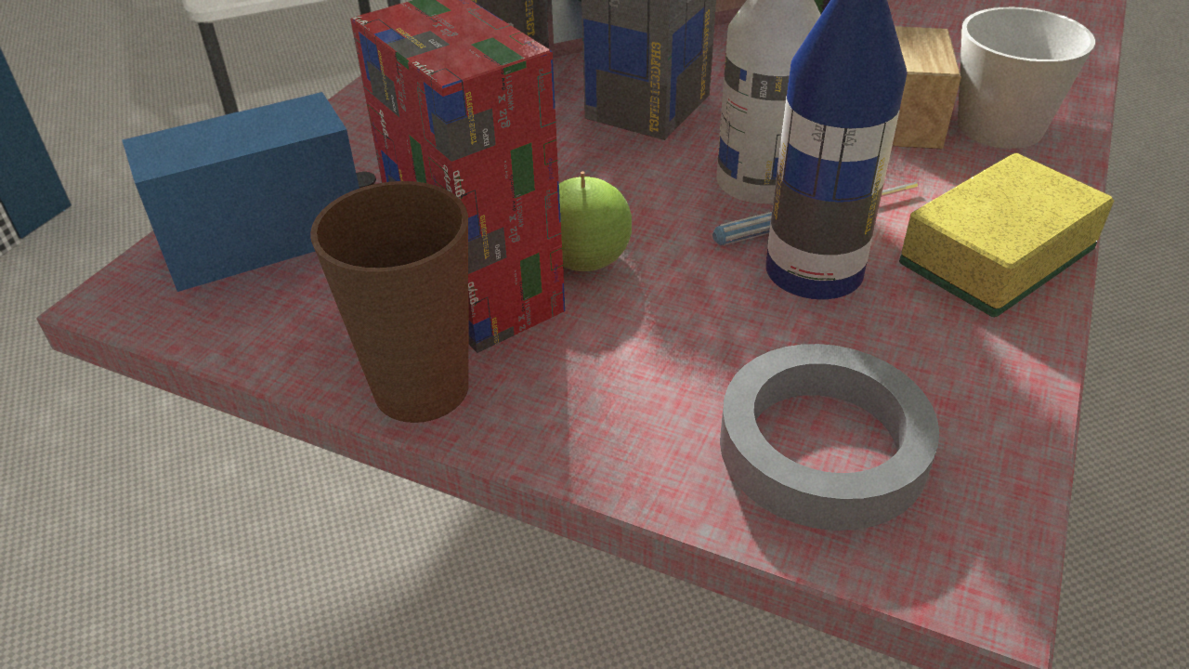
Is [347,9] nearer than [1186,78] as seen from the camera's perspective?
No

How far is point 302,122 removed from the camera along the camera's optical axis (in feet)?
1.995

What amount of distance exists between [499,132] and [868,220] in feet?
0.741

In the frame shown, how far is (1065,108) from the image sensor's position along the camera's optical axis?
2.514 ft

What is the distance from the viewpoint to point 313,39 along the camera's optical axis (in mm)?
2843

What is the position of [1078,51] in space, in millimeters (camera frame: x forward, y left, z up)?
(701, -351, 205)

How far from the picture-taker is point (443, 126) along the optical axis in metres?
0.468

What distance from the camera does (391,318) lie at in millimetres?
464

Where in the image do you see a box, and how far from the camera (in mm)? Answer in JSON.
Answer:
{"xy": [474, 145], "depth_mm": 481}

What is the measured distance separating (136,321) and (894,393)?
1.463ft

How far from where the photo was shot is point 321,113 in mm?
616

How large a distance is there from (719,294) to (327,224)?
0.802ft

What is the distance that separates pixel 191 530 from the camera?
1522 millimetres

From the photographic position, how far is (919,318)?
581 millimetres

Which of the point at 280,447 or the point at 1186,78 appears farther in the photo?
the point at 1186,78

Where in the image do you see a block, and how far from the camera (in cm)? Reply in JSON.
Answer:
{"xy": [241, 186], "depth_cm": 59.0}

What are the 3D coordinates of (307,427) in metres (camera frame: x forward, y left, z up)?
(0.542, 0.161, -0.052)

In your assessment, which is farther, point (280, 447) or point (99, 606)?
point (280, 447)

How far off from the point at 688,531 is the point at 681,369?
0.370ft
